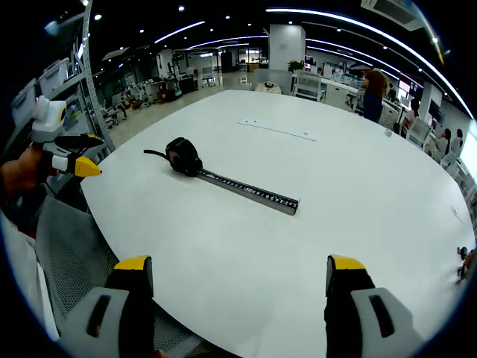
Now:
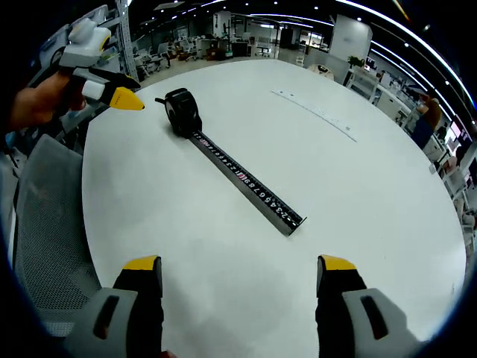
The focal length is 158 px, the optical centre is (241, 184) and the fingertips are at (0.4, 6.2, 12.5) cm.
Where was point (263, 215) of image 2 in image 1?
[272, 209]
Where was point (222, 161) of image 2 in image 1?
[230, 185]
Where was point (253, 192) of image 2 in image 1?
[260, 196]
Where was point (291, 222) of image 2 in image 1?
[292, 205]
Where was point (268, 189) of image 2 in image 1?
[269, 192]
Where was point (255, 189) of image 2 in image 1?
[261, 194]
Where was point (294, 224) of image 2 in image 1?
[295, 206]
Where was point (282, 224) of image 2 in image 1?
[287, 208]
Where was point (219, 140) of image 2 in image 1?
[219, 172]
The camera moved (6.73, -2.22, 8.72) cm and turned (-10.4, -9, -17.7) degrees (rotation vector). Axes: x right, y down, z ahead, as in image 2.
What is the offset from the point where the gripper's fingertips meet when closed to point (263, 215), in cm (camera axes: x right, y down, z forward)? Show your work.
In image 1: (272, 209)
Lens distortion: small
Corrected for the turn = (272, 209) rotated by (10.4, 9, 17.7) degrees = (293, 193)
Parallax in x = 293 - 263 = 30 px
Pixels from centre = 293 - 241 = 52 px
Depth = (focal length × move right - pixels from centre × move ahead) / parallax = (158 × 6.73 - 52 × 8.72) / 30 = (1063.34 - 453.44) / 30 = 609.9 / 30 = 20.3 cm
Right of the camera = (x - centre x) × depth / focal length = (263 - 241) × 20.3 / 158 = 2.8 cm
Down from the camera = (y - centre y) × depth / focal length = (215 - 184) × 20.3 / 158 = 4.0 cm
Offset = (right, down, depth) - fingertips = (2.8, 4.0, 20.3) - (0.4, 6.2, 12.5) = (2.4, -2.2, 7.8) cm
Would the fingertips close on that exact spot? no
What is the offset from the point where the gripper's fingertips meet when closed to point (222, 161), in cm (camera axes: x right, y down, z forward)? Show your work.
In image 1: (230, 185)
Lens distortion: small
Corrected for the turn = (230, 185) rotated by (10.4, 9, 17.7) degrees = (259, 157)
Parallax in x = 259 - 222 = 37 px
Pixels from centre = 259 - 241 = 18 px
Depth = (focal length × move right - pixels from centre × move ahead) / parallax = (158 × 6.73 - 18 × 8.72) / 37 = (1063.34 - 156.96) / 37 = 906.38 / 37 = 24.5 cm
Right of the camera = (x - centre x) × depth / focal length = (222 - 241) × 24.5 / 158 = -2.9 cm
Down from the camera = (y - centre y) × depth / focal length = (161 - 184) × 24.5 / 158 = -3.6 cm
Offset = (right, down, depth) - fingertips = (-2.9, -3.6, 24.5) - (0.4, 6.2, 12.5) = (-3.3, -9.8, 12.0) cm
Would the fingertips close on that exact spot? no
